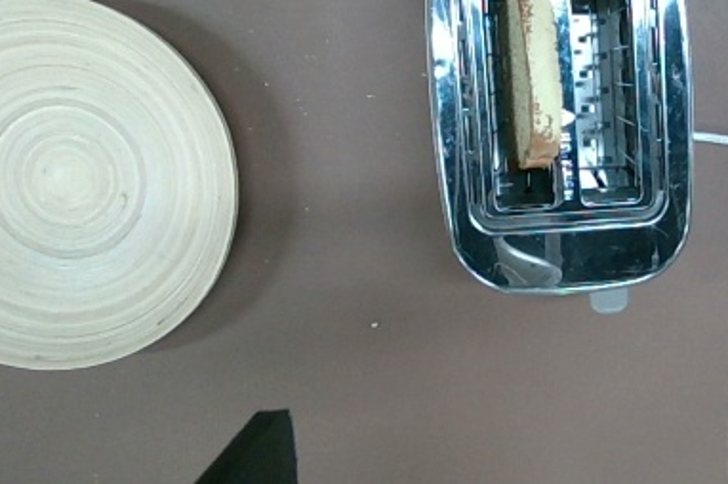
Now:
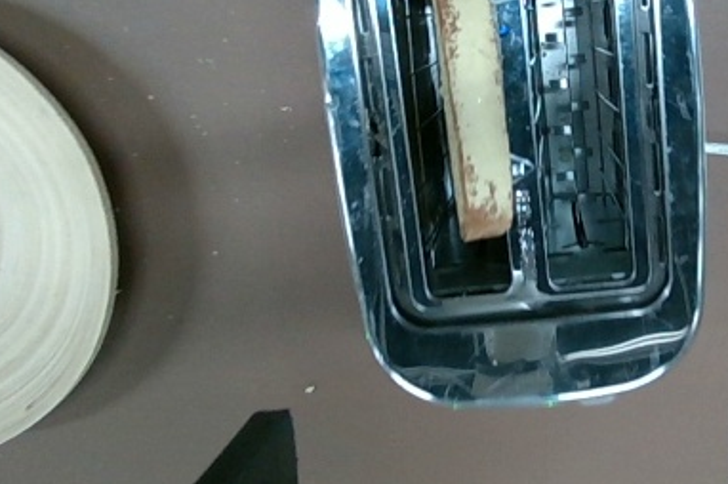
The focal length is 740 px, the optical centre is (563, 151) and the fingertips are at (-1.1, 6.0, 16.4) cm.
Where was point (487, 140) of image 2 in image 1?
[548, 87]
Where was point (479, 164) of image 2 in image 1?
[542, 103]
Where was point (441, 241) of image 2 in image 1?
[503, 177]
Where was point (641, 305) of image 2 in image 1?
[646, 219]
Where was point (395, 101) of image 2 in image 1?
[479, 71]
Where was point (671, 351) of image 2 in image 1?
[667, 254]
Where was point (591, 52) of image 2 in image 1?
[609, 52]
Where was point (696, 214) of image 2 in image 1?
[686, 155]
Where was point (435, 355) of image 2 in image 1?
[498, 251]
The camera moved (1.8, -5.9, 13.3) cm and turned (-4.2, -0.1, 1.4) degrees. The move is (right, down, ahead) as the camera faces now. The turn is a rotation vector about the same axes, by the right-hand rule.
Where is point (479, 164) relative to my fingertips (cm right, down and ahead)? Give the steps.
Same point in image 1: (542, 103)
Lens distortion: small
Corrected for the turn = (542, 103) rotated by (4.2, 0.1, -1.4) degrees = (541, 49)
Shift in y = 49 - 164 = -115 px
Pixels from centre = 49 - 151 = -102 px
Depth = (focal length × move down - pixels from centre × move ahead) / shift = (740 × (-5.9) - (-102) × 13.3) / (-115) = (-4366 - (-1356.6)) / (-115) = -3009.4 / (-115) = 26.2 cm
Right of the camera = (x - centre x) × depth / focal length = (479 - 563) × 26.2 / 740 = -3.0 cm
Down from the camera = (y - centre y) × depth / focal length = (164 - 151) × 26.2 / 740 = 0.5 cm
Offset = (right, down, depth) - fingertips = (-3.0, 0.5, 26.2) - (-1.1, 6.0, 16.4) = (-1.9, -5.5, 9.8) cm
Would closing now pinch that exact spot? no
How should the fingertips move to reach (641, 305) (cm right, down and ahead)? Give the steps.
Same point in image 1: (646, 219)
Lens distortion: small
Corrected for the turn = (646, 219) rotated by (4.2, 0.1, -1.4) degrees = (648, 163)
Shift in y = 163 - 305 = -142 px
Pixels from centre = 163 - 151 = 12 px
Depth = (focal length × move down - pixels from centre × move ahead) / shift = (740 × (-5.9) - 12 × 13.3) / (-142) = (-4366 - 159.6) / (-142) = -4525.6 / (-142) = 31.9 cm
Right of the camera = (x - centre x) × depth / focal length = (641 - 563) × 31.9 / 740 = 3.4 cm
Down from the camera = (y - centre y) × depth / focal length = (305 - 151) × 31.9 / 740 = 6.6 cm
Offset = (right, down, depth) - fingertips = (3.4, 6.6, 31.9) - (-1.1, 6.0, 16.4) = (4.5, 0.6, 15.5) cm
Would closing now pinch that exact spot? no
